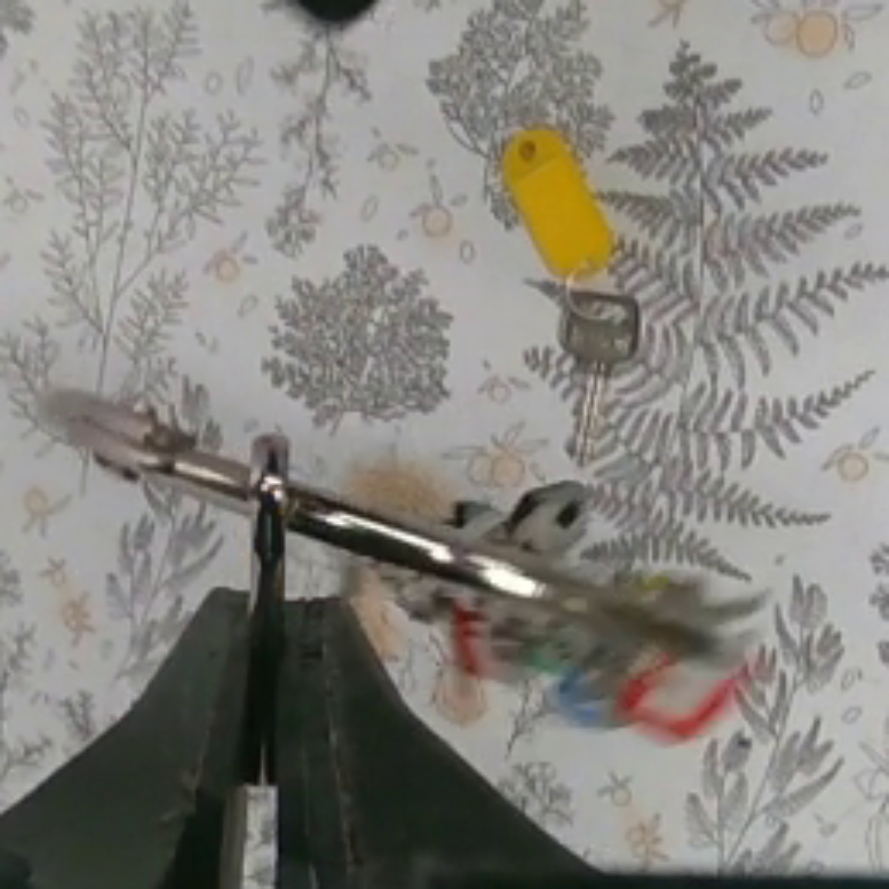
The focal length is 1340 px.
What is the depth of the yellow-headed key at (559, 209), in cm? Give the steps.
True size: about 4.9 cm
Edge pixels: (521, 131), (591, 272)
Size in the image = sqrt((591 - 521)^2 + (272 - 131)^2) = 157 px
Depth = focal length * true size / size in the image = 1340 * 4.9 / 157 = 41.8 cm
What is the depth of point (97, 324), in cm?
46.1
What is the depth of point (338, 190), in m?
0.431
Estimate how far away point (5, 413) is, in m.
0.474
